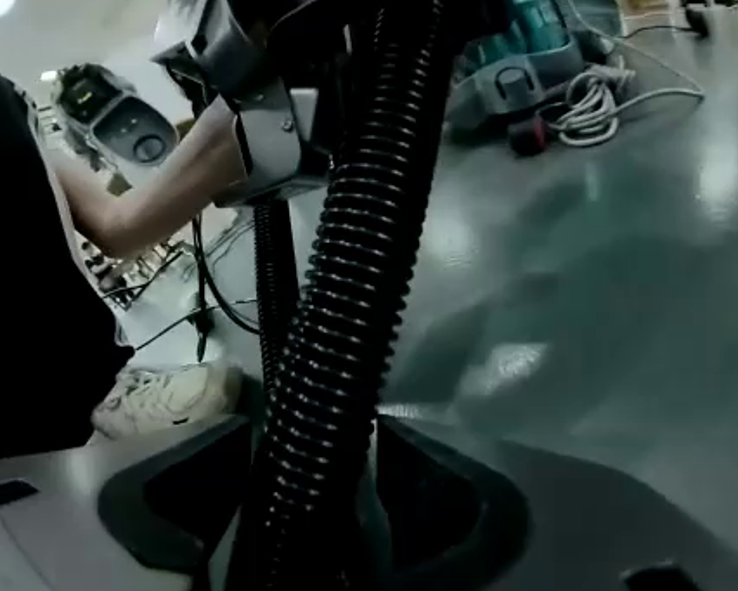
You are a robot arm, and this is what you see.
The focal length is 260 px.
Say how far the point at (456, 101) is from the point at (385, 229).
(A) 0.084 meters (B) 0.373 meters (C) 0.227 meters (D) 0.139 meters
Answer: B
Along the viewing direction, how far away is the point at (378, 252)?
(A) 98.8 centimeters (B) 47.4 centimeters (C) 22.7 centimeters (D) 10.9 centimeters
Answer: D
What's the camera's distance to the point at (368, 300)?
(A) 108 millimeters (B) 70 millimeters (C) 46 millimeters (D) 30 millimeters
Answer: A
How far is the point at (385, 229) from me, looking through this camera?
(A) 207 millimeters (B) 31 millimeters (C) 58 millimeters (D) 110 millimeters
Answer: D
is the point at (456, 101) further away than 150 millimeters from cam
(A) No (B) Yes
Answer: B
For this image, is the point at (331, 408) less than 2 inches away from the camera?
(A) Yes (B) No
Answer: B
